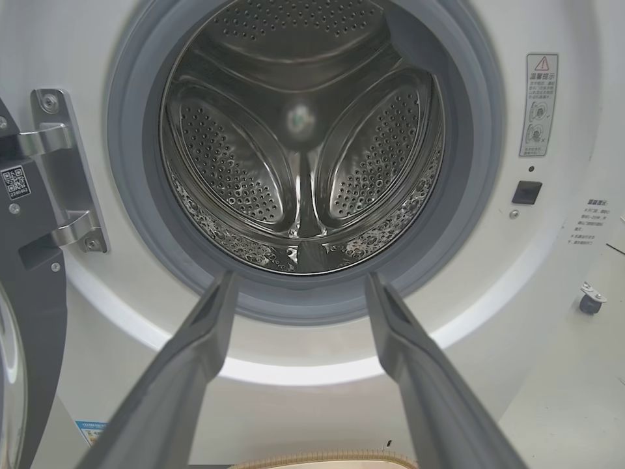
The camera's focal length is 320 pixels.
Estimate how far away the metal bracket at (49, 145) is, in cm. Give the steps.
Actual span ≈ 12.2 cm
Opposite edges: (35, 89), (74, 242)
Apparent span = sqrt((74 - 35)^2 + (242 - 89)^2) = 158 px
Depth = focal length * actual span / apparent span = 320 * 12.2 / 158 = 24.7 cm
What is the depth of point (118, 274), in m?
0.319
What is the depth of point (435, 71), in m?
0.230
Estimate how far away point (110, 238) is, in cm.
29.6
